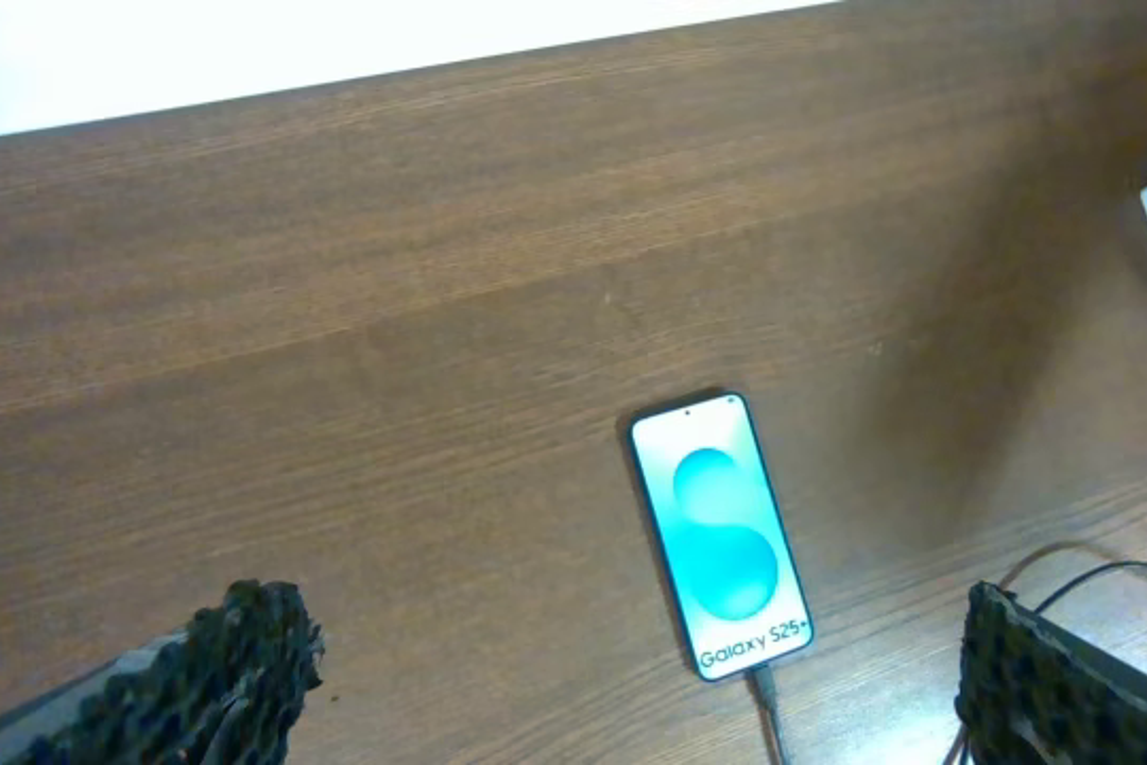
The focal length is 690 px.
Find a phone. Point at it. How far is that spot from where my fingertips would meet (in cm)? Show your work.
Where the fingertips would meet: at (642, 628), depth ≈ 9.5 cm
Phone: at (693, 443), depth ≈ 41.6 cm
Forward = object depth − fingertip depth = 41.6 − 9.5 = 32.1 cm
Right of the fingertips ≈ 2.7 cm
Down from the fingertips ≈ 0.1 cm
Distance = √(forward² + right² + down²) = √(32.1² + 2.7² + 0.1²) = 32.2 cm
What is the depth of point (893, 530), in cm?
44.5
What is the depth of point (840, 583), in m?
0.43
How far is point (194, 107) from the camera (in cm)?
39.3
